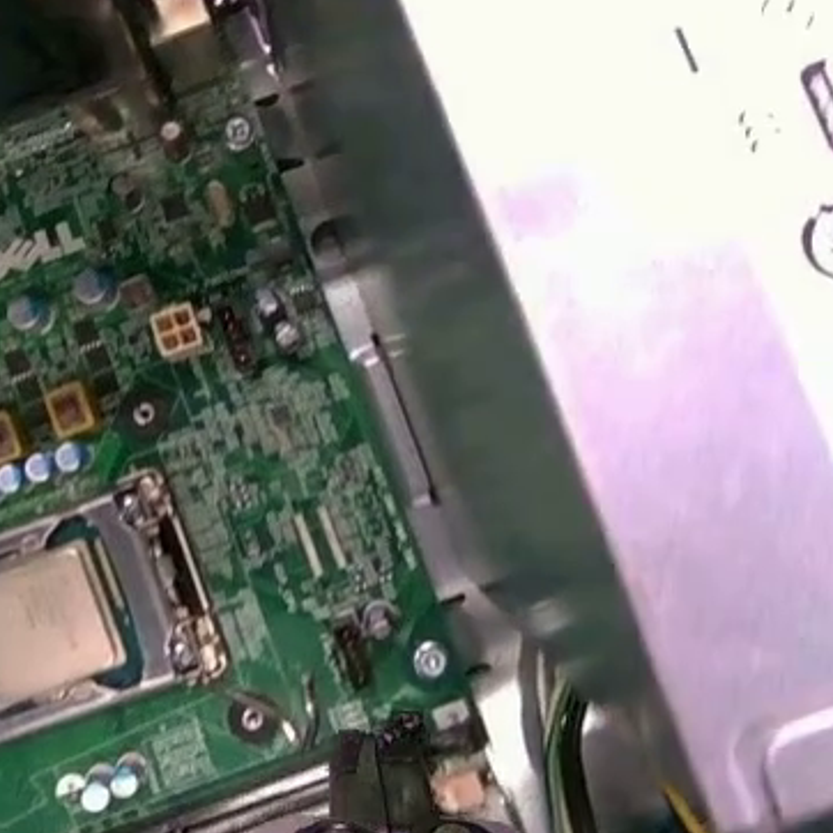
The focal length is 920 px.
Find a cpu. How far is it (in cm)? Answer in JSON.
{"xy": [47, 622], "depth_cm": 20.7}
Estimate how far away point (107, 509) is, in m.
0.212
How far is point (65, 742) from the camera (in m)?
0.212
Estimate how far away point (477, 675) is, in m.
0.219
